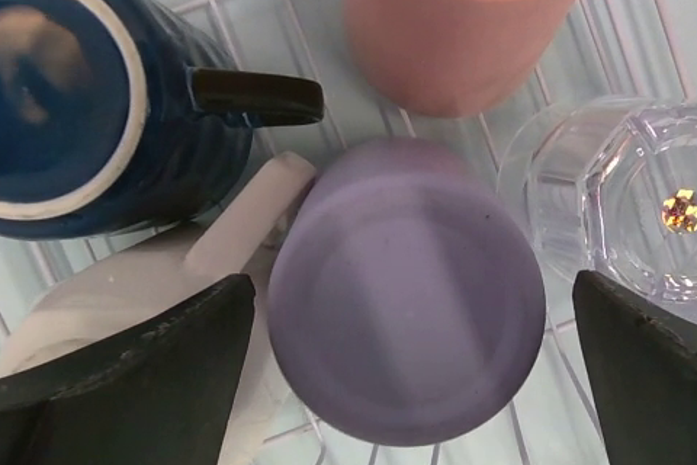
To tow the white mug at pixel 134,285 toward the nearer side edge of the picture, do you pull it left?
A. no B. yes
Answer: B.
With left and right reversed by mistake, which of the lavender tumbler or the blue mug at pixel 102,118 would be picked as 'the one on the right'?
A. the lavender tumbler B. the blue mug
Answer: B.
If the white mug at pixel 134,285 had been mistakenly moved to exactly where the lavender tumbler is, which way would it need to go back in the image, left or right?
A. right B. left
Answer: B.
Suppose someone pokes the blue mug at pixel 102,118 so it slides right in the picture; does it go toward the centre or away from the centre of the frame?
A. away from the centre B. toward the centre
Answer: B.
Ranking the objects by how close they appear to the image's bottom edge, closest first, does the white mug at pixel 134,285 rank above the blue mug at pixel 102,118?
A. no B. yes
Answer: B.
